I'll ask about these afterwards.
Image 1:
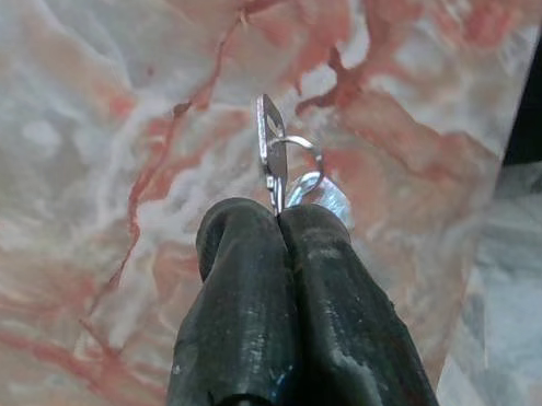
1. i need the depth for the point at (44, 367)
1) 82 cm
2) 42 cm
2
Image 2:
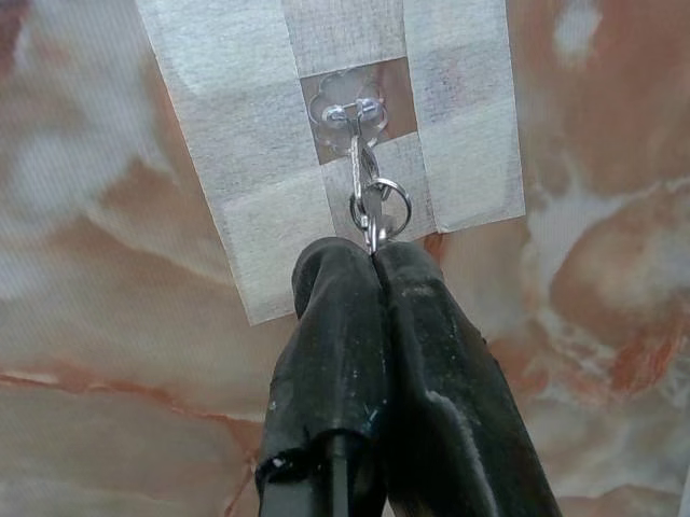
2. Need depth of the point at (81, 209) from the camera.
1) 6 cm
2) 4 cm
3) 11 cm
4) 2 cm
3
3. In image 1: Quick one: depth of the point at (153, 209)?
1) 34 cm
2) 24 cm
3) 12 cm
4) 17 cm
1
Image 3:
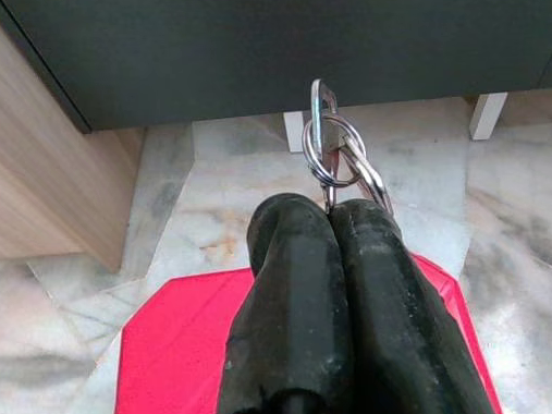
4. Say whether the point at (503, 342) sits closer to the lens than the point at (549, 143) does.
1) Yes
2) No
1
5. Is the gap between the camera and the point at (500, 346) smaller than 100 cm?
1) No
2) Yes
2
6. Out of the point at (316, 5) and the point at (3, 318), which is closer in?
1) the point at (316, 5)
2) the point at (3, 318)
1
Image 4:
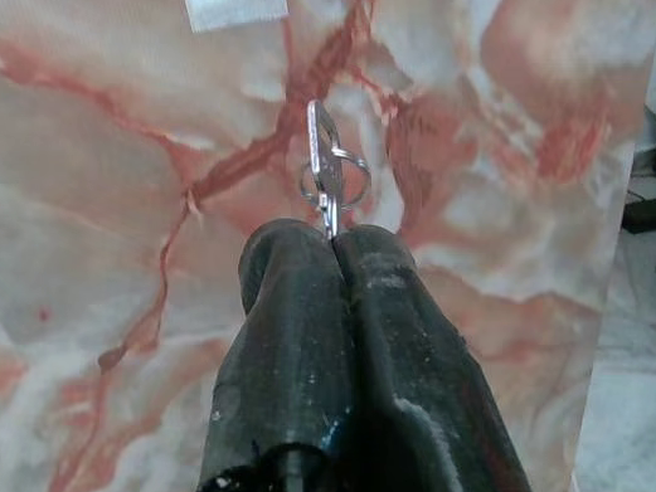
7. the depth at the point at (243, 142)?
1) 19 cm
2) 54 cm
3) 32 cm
1
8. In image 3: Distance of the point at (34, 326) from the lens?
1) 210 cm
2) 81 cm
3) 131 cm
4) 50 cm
2
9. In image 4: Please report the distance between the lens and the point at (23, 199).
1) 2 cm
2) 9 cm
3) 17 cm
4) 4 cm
3
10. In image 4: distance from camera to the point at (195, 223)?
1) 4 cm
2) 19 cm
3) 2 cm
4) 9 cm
2
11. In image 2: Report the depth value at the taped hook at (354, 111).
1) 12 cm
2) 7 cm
1
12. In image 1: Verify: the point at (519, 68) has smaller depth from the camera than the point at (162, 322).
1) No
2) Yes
2
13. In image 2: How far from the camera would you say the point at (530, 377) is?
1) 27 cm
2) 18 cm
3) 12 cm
2
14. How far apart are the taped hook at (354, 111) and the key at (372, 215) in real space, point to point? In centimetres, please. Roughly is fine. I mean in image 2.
3 cm.
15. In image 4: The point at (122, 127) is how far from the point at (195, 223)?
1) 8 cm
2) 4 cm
2
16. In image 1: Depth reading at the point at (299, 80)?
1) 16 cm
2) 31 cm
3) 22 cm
2
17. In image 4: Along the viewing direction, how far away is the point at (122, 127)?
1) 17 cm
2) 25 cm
1
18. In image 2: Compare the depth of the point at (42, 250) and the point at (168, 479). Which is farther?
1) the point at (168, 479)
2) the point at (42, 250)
1
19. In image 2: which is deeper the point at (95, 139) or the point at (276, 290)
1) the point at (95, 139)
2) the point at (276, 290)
2
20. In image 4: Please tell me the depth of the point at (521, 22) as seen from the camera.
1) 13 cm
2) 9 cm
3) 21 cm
3
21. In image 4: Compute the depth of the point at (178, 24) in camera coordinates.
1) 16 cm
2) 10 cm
1
